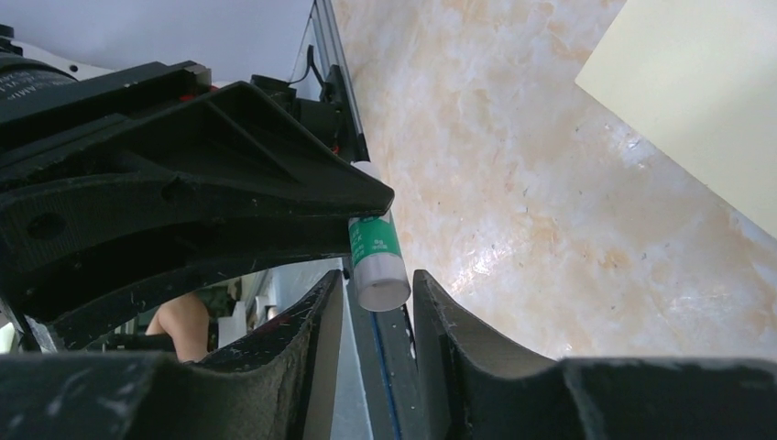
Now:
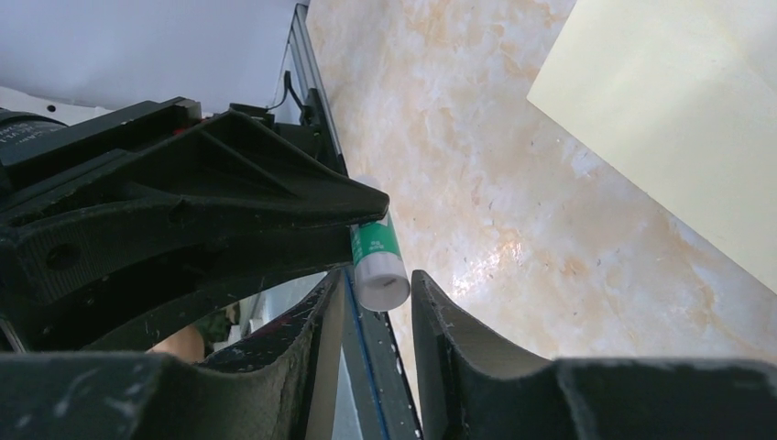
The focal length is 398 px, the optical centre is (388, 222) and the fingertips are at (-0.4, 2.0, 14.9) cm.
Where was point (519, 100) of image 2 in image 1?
[565, 83]
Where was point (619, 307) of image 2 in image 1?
[664, 303]
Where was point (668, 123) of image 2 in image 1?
[737, 111]
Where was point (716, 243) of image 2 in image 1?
out of view
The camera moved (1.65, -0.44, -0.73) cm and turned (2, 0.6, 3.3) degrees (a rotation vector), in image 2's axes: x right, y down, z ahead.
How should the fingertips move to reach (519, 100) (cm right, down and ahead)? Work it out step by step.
Same point in image 1: (565, 83)
Lens distortion: small
With the camera's turn undone = (565, 83) rotated by (-2, -0.6, -3.3) degrees = (550, 89)
Disparity in x = 550 - 519 = 31 px
Pixels from centre = 550 - 388 = 162 px
Depth = (focal length · move right - pixels from centre · move ahead) / disparity = (398 · 1.65 - 162 · (-0.73)) / 31 = (656.7 - (-118.26)) / 31 = 774.96 / 31 = 25.0 cm
Right of the camera = (x - centre x) · depth / focal length = (519 - 388) · 25.0 / 398 = 8.2 cm
Down from the camera = (y - centre y) · depth / focal length = (100 - 222) · 25.0 / 398 = -7.7 cm
From the fingertips = (right, down, depth) - fingertips = (8.2, -7.7, 25.0) - (-0.4, 2.0, 14.9) = (8.6, -9.7, 10.1) cm
Would the fingertips close on that exact spot? no
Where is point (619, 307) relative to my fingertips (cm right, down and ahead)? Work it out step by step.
Same point in image 1: (664, 303)
Lens distortion: small
With the camera's turn undone = (664, 303) rotated by (-2, -0.6, -3.3) degrees = (664, 301)
Disparity in x = 664 - 619 = 45 px
Pixels from centre = 664 - 388 = 276 px
Depth = (focal length · move right - pixels from centre · move ahead) / disparity = (398 · 1.65 - 276 · (-0.73)) / 45 = (656.7 - (-201.48)) / 45 = 858.18 / 45 = 19.1 cm
Right of the camera = (x - centre x) · depth / focal length = (619 - 388) · 19.1 / 398 = 11.1 cm
Down from the camera = (y - centre y) · depth / focal length = (307 - 222) · 19.1 / 398 = 4.1 cm
From the fingertips = (right, down, depth) - fingertips = (11.1, 4.1, 19.1) - (-0.4, 2.0, 14.9) = (11.5, 2.1, 4.2) cm
Would the fingertips close on that exact spot? no
